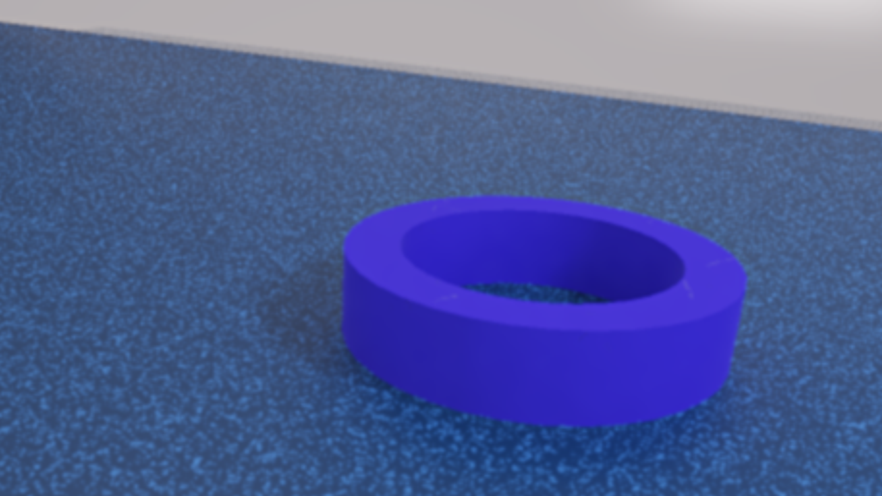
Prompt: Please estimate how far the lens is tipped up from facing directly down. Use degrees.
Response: 71

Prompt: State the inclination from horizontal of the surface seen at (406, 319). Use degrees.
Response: 90

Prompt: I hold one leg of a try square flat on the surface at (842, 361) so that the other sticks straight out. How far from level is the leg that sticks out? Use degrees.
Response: 90

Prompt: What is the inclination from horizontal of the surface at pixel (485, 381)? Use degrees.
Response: 90

